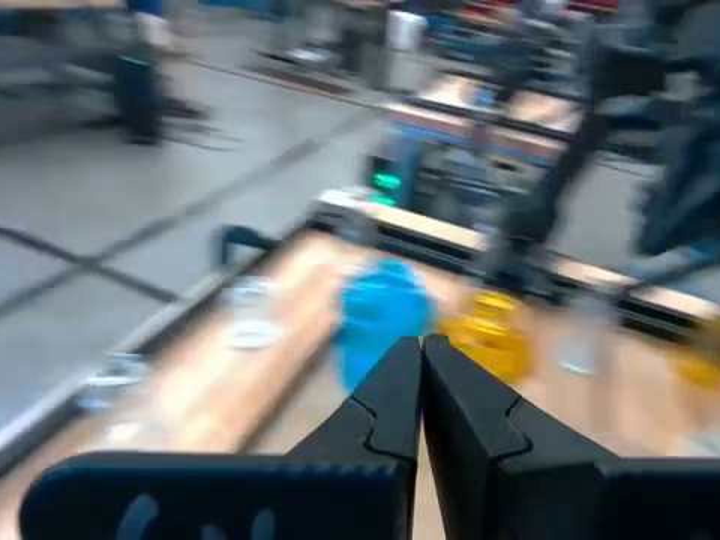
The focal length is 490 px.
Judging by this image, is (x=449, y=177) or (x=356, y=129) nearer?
(x=449, y=177)

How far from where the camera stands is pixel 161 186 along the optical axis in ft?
9.83

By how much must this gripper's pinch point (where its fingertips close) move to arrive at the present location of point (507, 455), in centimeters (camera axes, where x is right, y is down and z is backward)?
(0.3, 0.2, 5.1)

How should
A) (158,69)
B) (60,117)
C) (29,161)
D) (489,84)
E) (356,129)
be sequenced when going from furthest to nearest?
1. (356,129)
2. (60,117)
3. (158,69)
4. (29,161)
5. (489,84)

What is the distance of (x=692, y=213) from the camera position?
284 millimetres

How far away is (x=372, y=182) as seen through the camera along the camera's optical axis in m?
2.50

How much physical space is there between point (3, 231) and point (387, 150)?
186.5 centimetres

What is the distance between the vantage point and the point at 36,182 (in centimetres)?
280.7

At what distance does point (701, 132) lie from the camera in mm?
286

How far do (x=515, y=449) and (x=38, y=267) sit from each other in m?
2.51

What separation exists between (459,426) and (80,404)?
0.54 m

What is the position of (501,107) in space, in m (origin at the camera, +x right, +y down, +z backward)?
(0.521, -0.596, -1.759)

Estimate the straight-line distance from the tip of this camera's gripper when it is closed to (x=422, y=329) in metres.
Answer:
0.24

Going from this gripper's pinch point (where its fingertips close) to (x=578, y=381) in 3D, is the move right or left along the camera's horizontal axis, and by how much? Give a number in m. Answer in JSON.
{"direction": "right", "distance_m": 0.279}

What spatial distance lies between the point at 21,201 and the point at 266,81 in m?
3.41

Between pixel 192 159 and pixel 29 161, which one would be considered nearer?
pixel 29 161

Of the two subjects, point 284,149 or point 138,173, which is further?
point 284,149

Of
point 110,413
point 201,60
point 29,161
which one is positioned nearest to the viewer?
point 110,413

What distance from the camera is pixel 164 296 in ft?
6.84

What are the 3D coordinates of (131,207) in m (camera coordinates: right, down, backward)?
(-1.253, -0.342, -2.719)

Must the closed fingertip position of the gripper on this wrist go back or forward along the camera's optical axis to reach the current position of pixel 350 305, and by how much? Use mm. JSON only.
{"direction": "forward", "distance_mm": 235}

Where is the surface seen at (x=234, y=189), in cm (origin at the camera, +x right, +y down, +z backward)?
(-78.4, -50.5, -310.1)

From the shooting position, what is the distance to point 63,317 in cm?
189.9

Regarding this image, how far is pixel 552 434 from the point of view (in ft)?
0.20

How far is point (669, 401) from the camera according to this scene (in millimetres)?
621

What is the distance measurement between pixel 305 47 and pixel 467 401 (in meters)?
6.51

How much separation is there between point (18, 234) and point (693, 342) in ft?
8.76
